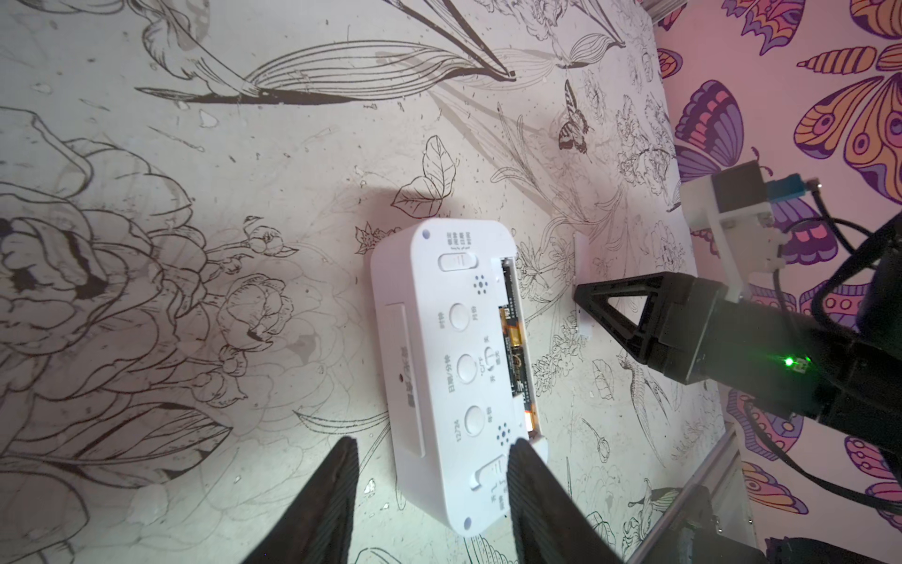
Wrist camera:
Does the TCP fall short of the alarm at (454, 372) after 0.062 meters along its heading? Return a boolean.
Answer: False
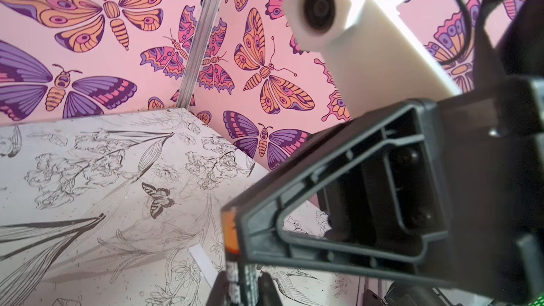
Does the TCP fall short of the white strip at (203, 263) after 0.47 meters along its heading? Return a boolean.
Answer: False
